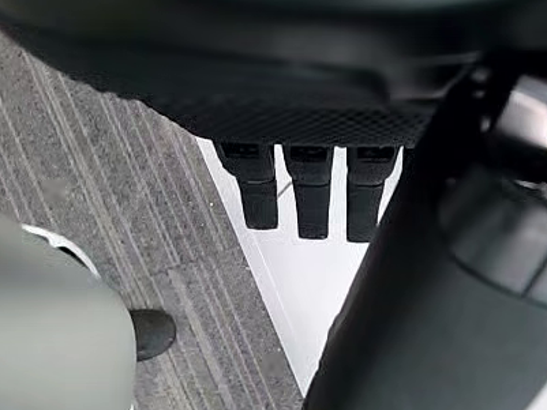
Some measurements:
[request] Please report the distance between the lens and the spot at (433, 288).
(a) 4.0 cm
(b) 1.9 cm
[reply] a
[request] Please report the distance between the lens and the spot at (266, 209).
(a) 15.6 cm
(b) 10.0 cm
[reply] a
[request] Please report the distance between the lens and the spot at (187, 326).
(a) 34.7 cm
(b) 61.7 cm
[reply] b
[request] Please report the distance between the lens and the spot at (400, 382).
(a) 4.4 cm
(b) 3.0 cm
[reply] a
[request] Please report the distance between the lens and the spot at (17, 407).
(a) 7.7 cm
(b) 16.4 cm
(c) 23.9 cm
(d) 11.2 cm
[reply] d
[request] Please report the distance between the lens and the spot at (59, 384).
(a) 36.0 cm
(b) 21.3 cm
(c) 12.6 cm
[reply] c
